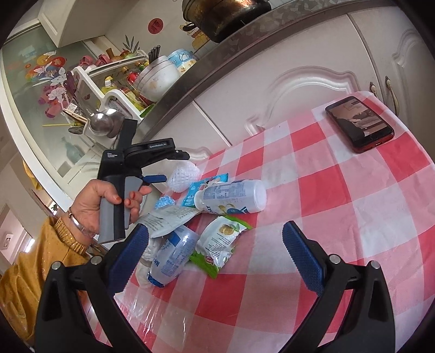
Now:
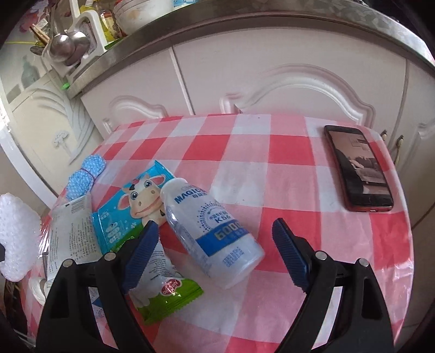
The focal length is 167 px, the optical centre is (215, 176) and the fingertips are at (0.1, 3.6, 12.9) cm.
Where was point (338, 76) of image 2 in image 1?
[314, 65]
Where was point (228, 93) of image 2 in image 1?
[248, 118]
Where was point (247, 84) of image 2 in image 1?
[258, 105]
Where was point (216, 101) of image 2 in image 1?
[243, 128]
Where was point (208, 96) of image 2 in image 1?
[236, 126]
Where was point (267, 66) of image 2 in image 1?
[266, 85]
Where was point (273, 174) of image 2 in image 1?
[299, 157]
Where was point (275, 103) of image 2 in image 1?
[284, 110]
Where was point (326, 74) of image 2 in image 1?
[305, 69]
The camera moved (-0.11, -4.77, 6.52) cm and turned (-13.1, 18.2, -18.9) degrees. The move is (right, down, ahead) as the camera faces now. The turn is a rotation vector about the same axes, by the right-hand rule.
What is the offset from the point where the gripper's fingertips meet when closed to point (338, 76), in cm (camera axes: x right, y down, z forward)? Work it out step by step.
Same point in image 1: (314, 65)
Lens distortion: too large to triangulate
Depth ≈ 16.4 cm
Right of the camera ≈ 18.6 cm
Down from the camera ≈ -15.1 cm
Offset = (right, down, depth) - fingertips = (18.6, -15.1, 16.4) - (0.1, 3.6, 12.9) = (18.5, -18.7, 3.5) cm
Between the fingers? no
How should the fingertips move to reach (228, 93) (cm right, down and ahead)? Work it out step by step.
Same point in image 1: (248, 118)
Lens distortion: too large to triangulate
Depth ≈ 26.1 cm
Right of the camera ≈ 2.4 cm
Down from the camera ≈ -14.4 cm
Offset = (right, down, depth) - fingertips = (2.4, -14.4, 26.1) - (0.1, 3.6, 12.9) = (2.3, -18.0, 13.2) cm
Between the fingers? no
